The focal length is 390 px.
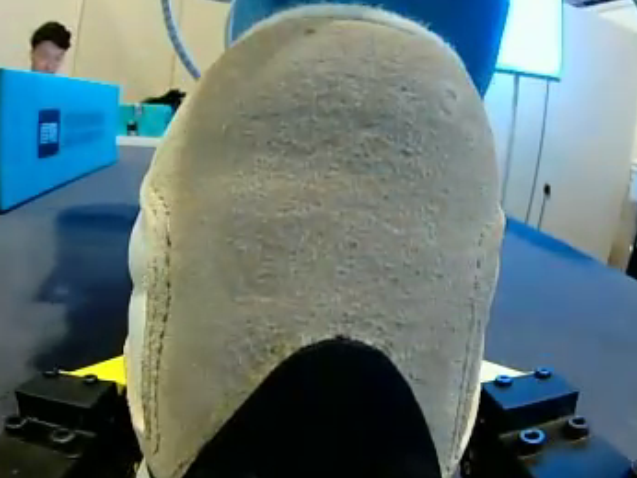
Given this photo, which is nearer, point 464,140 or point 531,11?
point 464,140

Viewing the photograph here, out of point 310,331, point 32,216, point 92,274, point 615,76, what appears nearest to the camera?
point 310,331

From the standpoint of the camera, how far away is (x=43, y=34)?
3.689 ft

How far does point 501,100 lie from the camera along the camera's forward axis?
196.6 centimetres

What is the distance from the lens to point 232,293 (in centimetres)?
6.5

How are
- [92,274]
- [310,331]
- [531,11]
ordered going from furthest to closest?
[531,11] > [92,274] > [310,331]

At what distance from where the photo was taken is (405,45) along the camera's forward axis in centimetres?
6.5

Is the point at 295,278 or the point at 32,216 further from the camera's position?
the point at 32,216

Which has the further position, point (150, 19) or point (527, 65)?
point (150, 19)

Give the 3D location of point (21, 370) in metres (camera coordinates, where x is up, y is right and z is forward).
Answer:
(-0.059, -0.123, 0.122)

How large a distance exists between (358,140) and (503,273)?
0.30 meters

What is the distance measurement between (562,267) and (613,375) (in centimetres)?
20.0

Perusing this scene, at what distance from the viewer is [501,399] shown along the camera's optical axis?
0.253 ft

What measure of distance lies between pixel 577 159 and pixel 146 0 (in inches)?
121.94

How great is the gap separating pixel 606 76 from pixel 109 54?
136.12 inches

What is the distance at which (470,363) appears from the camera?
7.3 centimetres

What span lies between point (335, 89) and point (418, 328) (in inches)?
1.77

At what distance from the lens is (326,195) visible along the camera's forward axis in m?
0.07

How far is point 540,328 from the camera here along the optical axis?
220mm

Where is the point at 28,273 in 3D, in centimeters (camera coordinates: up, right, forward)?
(-2.7, -18.5, 20.0)

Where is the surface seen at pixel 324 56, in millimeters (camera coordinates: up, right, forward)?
(32, 1, 63)

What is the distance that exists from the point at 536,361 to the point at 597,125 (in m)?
2.73

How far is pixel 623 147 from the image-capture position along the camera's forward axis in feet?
6.91
